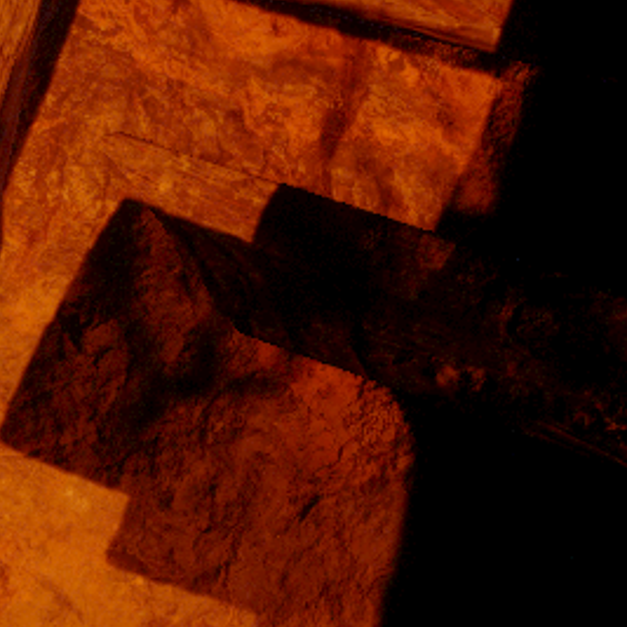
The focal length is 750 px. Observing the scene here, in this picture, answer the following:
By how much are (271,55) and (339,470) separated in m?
0.75

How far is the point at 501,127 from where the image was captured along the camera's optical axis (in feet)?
4.82

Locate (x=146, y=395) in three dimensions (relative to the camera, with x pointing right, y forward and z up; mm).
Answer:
(-276, 1187, -136)

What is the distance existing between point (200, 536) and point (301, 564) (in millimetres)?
226

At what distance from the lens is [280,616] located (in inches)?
52.4

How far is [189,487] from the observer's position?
121 cm

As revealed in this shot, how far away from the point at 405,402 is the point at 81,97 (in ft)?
2.61

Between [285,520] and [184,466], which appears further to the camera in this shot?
[285,520]

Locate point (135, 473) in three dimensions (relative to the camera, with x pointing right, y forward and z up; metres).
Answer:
(-0.29, 1.17, -0.26)

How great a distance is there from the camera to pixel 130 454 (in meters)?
1.17

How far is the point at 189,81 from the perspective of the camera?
1333mm

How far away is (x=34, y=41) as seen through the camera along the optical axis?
1166mm

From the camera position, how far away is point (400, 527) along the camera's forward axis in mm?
1443

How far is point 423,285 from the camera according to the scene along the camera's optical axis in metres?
1.23

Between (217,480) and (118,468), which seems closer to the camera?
(118,468)

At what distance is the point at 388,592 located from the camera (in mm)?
1436

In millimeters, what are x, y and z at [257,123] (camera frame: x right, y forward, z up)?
(-111, 1355, 329)

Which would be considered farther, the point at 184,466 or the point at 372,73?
the point at 372,73

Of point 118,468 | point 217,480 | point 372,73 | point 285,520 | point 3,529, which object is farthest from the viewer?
point 372,73

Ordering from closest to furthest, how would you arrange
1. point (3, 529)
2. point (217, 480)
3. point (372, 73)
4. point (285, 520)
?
point (3, 529) < point (217, 480) < point (285, 520) < point (372, 73)

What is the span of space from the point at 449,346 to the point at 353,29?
0.60 metres

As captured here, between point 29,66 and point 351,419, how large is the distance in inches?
32.1

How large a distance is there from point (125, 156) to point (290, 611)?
86 cm
